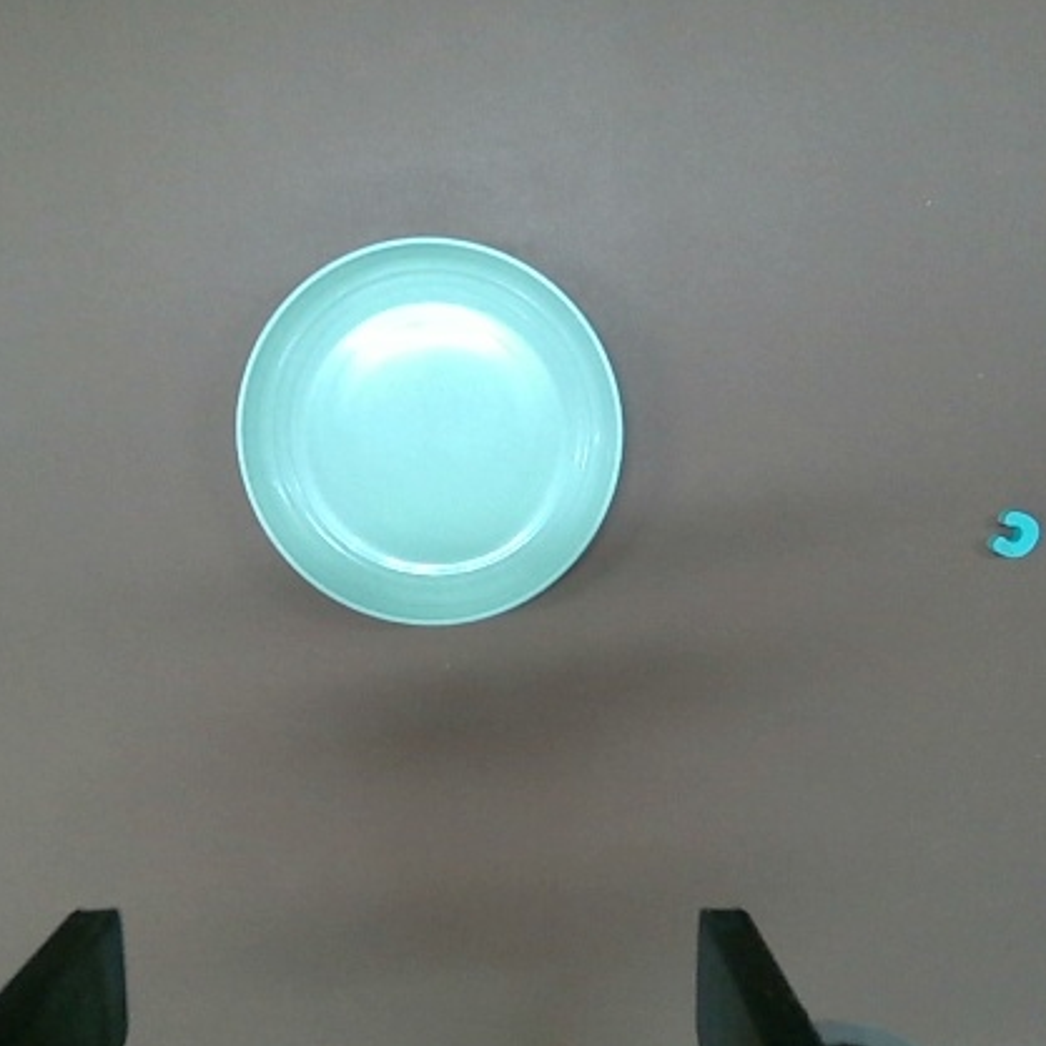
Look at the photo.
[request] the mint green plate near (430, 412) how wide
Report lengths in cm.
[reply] 20
